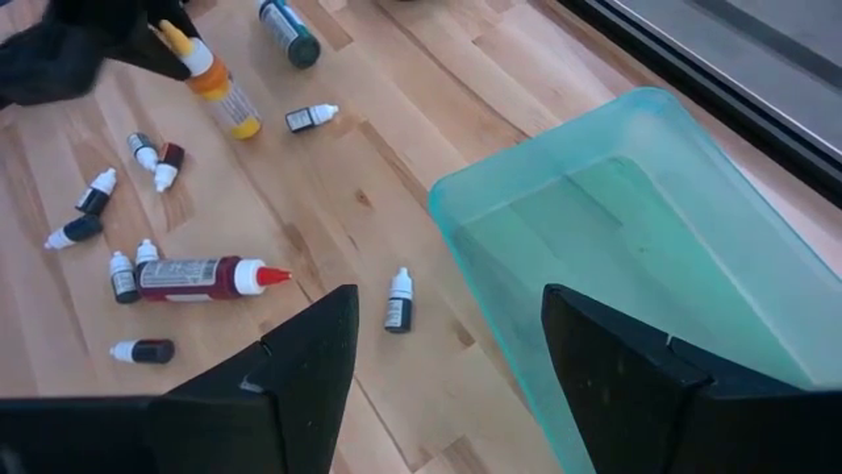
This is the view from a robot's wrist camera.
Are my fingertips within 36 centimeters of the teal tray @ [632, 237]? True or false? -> true
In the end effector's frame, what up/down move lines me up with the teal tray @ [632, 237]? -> down by 6.1 centimeters
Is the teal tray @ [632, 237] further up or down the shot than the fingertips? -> up
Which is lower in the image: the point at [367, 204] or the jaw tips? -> the jaw tips
